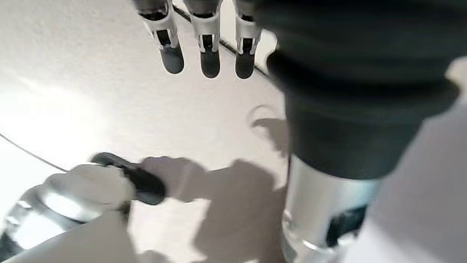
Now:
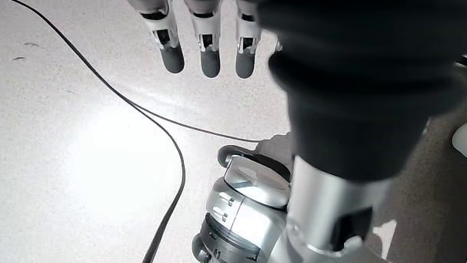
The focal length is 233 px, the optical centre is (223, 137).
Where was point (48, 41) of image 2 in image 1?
out of view
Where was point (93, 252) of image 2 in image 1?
out of view
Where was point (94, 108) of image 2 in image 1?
out of view
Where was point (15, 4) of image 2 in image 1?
out of view
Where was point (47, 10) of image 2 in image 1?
out of view
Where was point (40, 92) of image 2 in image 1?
out of view
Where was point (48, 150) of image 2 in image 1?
out of view
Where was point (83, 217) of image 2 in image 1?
out of view
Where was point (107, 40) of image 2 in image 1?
out of view
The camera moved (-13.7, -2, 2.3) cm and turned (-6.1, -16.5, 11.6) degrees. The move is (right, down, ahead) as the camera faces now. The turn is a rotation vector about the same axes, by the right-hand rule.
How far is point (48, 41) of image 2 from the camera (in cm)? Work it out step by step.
Same point in image 1: out of view, so can't triangulate
Depth by eye ~ 63.7 cm
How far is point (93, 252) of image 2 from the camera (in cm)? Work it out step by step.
Same point in image 1: out of view, so can't triangulate
Depth by eye ~ 62.1 cm
